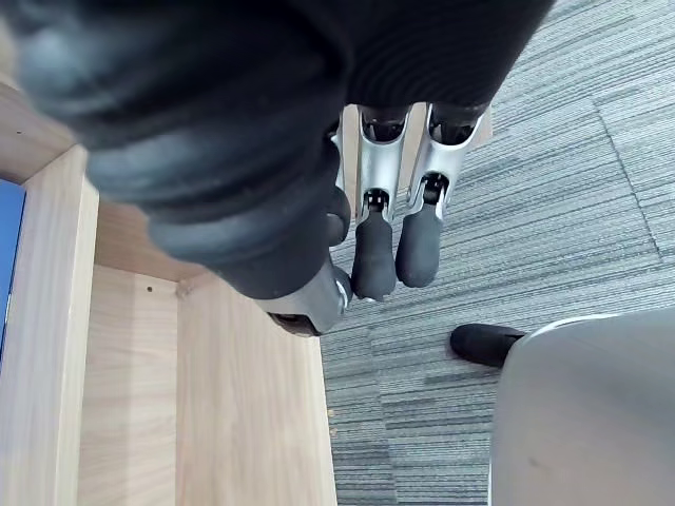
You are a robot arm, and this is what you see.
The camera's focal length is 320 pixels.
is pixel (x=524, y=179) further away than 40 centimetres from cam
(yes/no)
yes
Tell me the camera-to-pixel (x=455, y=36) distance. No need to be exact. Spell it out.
six centimetres
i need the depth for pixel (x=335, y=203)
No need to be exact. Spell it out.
twelve centimetres
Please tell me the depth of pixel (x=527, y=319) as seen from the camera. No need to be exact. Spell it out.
fifty-two centimetres
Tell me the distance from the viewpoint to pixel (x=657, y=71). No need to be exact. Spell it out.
fifty-two centimetres
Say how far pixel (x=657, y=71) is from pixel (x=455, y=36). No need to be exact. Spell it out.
seventy-eight centimetres
